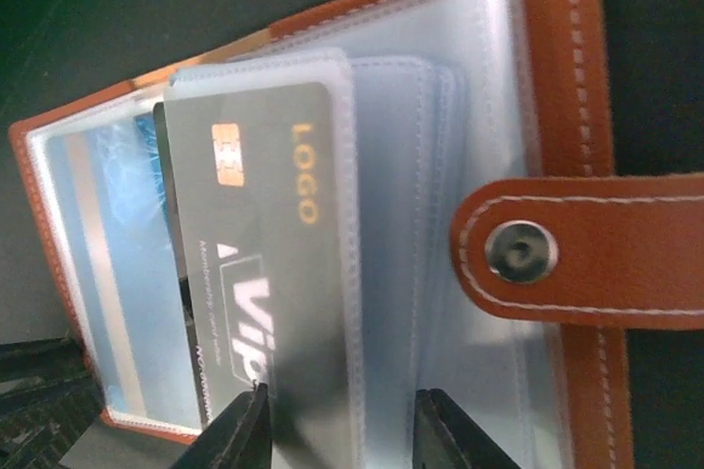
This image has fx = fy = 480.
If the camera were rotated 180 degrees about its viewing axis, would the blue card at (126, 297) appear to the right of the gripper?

Yes.

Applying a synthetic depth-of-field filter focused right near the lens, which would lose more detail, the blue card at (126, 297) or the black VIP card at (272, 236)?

The blue card.

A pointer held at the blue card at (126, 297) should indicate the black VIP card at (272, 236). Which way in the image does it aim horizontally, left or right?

Right.

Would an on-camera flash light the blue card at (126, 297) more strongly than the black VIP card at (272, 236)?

No.

